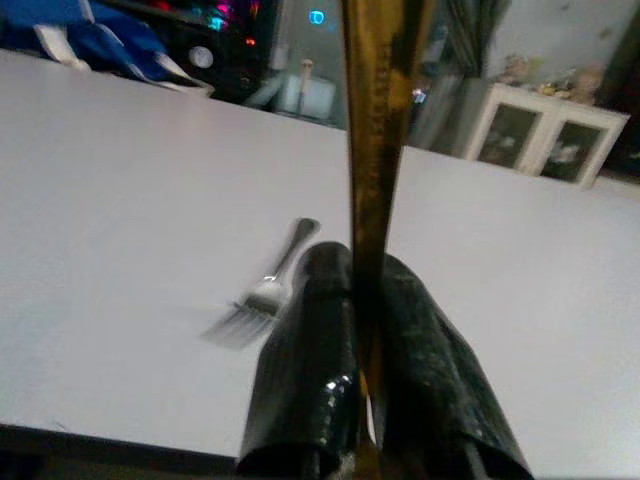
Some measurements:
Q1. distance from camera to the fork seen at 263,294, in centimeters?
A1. Roughly 26.6 cm

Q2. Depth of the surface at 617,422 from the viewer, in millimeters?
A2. Roughly 237 mm

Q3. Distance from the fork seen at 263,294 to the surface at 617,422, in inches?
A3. Roughly 8.8 in

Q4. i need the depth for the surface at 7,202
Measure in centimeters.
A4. Roughly 29.2 cm

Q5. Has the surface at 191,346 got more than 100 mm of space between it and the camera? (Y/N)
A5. Y

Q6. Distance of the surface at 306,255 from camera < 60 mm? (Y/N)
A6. N

